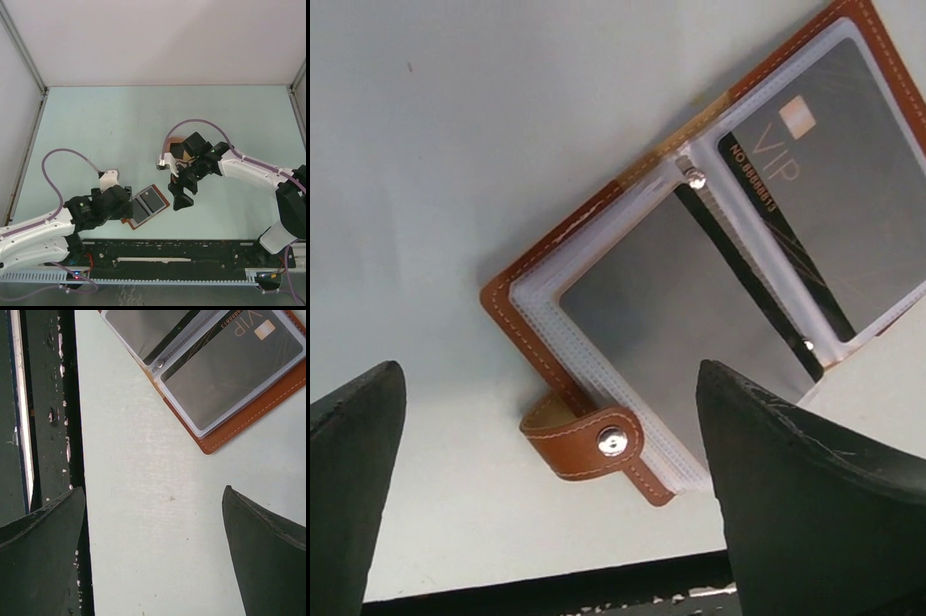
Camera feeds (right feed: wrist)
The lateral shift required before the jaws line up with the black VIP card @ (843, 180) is 10 cm right.
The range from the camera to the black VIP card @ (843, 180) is 18 cm.
